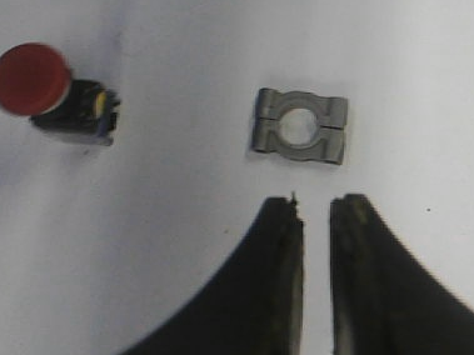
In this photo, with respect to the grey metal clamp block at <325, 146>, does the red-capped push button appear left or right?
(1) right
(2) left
2
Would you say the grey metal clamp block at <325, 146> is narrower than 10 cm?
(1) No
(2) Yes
2
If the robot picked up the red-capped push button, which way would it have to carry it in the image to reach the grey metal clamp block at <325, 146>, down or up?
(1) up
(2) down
2
